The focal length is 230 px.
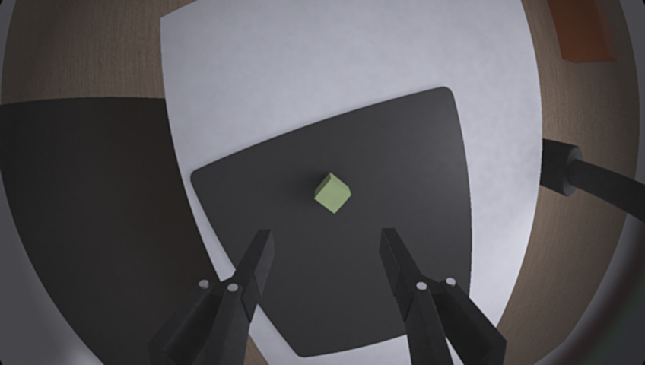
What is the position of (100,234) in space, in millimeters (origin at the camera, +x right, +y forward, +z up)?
(-487, 323, -114)

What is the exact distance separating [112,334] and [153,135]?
0.559 meters

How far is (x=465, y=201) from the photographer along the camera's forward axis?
248 millimetres

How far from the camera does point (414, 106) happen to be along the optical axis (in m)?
0.218

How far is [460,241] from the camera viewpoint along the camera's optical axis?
0.264m

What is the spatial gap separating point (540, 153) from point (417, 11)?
26.9 centimetres

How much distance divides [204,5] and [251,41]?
0.278 feet

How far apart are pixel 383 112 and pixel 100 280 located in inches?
23.95

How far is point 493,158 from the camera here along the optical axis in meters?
0.235

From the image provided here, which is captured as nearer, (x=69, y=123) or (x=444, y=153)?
(x=444, y=153)

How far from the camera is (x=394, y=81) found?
21.3cm

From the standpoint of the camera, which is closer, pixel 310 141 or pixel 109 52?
pixel 310 141

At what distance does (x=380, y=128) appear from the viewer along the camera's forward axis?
22.5 centimetres

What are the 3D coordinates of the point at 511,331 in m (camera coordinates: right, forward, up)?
(1.938, 1.410, -1.532)

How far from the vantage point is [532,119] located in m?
0.218

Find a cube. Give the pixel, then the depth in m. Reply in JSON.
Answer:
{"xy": [332, 193], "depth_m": 0.217}

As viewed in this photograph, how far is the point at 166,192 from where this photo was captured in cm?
60.4
